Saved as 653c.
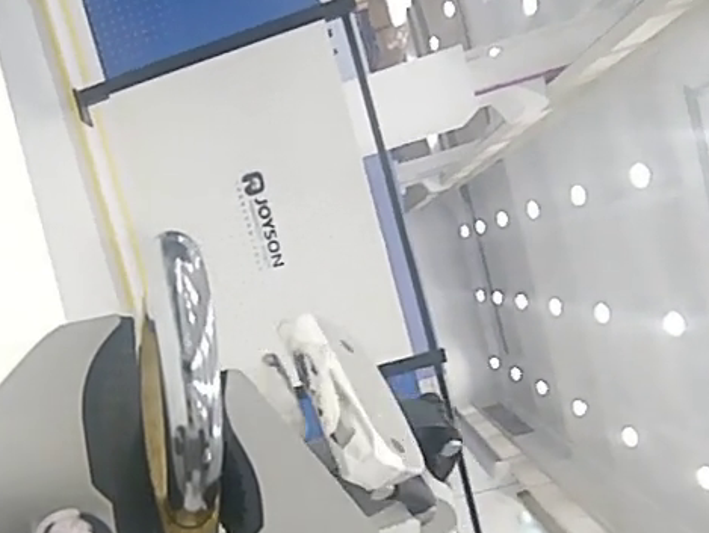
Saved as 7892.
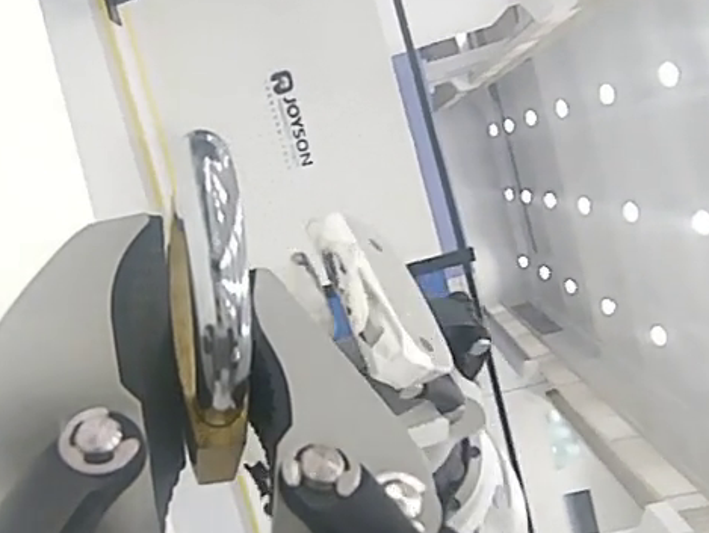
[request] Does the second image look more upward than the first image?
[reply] no
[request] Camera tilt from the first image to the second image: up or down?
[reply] down
